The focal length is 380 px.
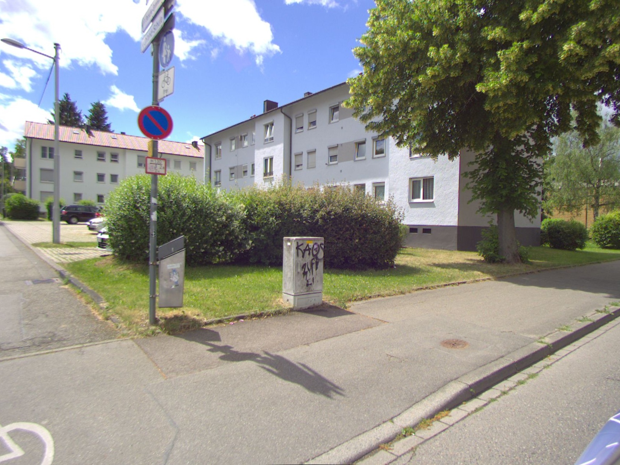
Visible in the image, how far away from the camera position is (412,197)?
19500 millimetres

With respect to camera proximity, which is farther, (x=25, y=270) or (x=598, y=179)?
(x=598, y=179)

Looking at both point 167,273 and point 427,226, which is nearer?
point 167,273

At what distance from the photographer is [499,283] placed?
9185 millimetres

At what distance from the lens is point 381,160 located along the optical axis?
21754 mm

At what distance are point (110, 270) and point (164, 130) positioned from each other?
4.13m

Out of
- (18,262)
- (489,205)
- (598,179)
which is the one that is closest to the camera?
(18,262)

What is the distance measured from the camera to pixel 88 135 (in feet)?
162

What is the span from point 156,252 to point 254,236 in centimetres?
242

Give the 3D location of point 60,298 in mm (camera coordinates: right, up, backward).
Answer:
(-3889, -989, -6054)

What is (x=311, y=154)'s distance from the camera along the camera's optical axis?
26.8 m

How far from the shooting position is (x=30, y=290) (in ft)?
21.3

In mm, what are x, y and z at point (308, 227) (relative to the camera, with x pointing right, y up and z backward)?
(-41, 127, -9916)

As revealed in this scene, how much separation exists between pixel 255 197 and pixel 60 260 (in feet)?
16.5

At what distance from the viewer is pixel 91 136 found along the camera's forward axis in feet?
162

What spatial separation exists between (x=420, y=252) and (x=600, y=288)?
702 centimetres

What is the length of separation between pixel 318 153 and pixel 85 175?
1413 inches

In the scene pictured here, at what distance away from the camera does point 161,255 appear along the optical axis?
8116 mm

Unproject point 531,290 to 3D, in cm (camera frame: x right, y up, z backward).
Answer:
(489, -123, -847)

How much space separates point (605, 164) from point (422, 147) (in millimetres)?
37180

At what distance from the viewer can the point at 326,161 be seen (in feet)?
83.7

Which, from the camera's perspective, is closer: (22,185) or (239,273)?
(239,273)

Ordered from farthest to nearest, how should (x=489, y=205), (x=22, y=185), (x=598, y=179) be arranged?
(x=22, y=185), (x=598, y=179), (x=489, y=205)
